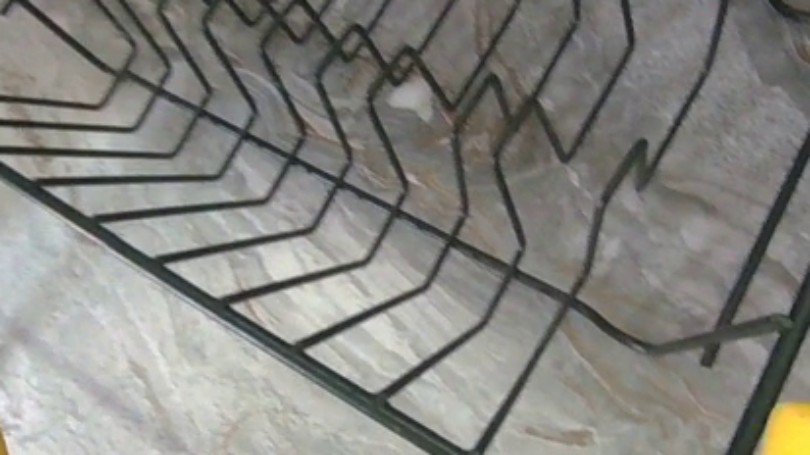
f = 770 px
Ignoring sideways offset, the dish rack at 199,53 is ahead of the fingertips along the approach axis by 29 centimeters.
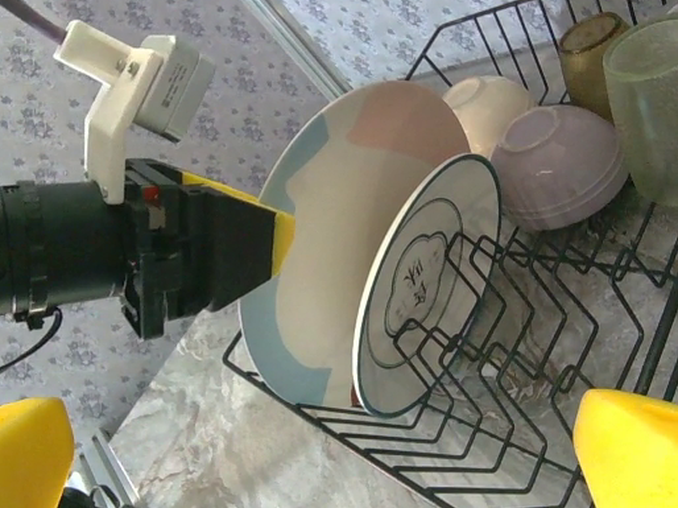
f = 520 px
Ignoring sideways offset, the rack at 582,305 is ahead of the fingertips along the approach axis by 24 centimeters.
